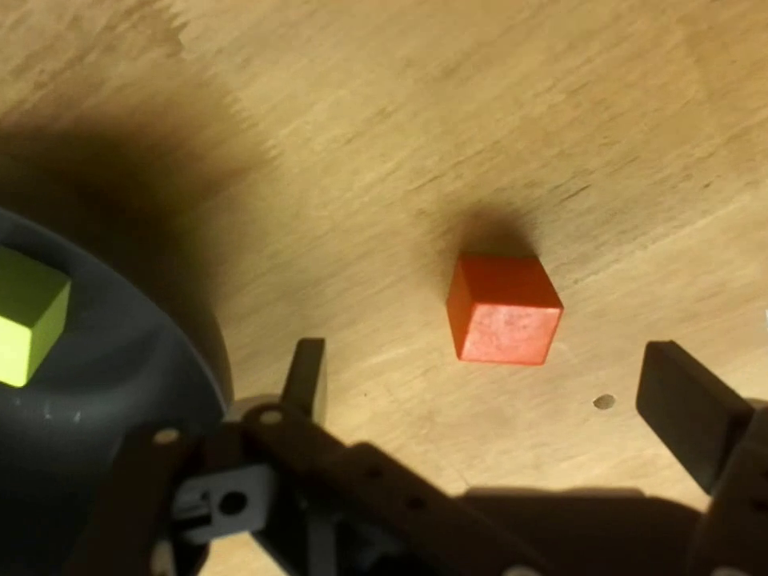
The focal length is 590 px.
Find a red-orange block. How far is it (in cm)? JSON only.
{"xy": [506, 309], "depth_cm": 20.0}
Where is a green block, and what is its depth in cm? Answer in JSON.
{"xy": [4, 301], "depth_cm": 20.0}
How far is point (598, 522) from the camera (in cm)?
9.0
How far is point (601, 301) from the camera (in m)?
0.242
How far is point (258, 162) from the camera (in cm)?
20.5
